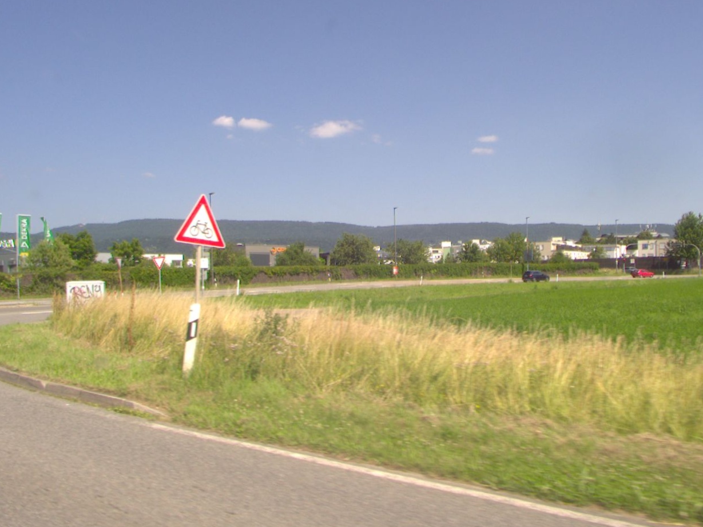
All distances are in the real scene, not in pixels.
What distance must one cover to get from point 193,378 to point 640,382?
5528 millimetres

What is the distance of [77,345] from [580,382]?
1024 centimetres

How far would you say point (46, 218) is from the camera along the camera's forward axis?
76.1 m

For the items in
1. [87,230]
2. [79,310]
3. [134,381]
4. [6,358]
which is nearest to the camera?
[134,381]

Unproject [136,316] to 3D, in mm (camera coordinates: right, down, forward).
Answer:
(-4579, 1096, 12276)

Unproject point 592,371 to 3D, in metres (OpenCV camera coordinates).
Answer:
(3.29, 1.42, 7.44)

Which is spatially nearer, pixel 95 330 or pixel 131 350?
pixel 131 350

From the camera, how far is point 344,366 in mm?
7946

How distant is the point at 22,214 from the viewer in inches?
2890

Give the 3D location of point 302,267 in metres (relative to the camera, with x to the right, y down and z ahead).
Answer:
(-6.20, 0.49, 72.50)

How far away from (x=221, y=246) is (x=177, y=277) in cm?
5491

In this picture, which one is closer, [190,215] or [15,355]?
[190,215]

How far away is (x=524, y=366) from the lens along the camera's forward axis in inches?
300

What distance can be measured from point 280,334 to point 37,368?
3722mm

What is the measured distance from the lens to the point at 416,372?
7.31 metres

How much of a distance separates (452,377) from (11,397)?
5.93 metres

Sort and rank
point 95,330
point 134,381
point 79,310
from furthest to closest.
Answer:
point 79,310, point 95,330, point 134,381

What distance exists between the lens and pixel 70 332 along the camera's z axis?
46.6 feet

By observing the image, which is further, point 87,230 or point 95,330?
point 87,230

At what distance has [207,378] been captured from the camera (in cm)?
734

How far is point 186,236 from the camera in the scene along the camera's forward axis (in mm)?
8265

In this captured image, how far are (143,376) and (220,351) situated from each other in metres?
1.13

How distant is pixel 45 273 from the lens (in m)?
52.6
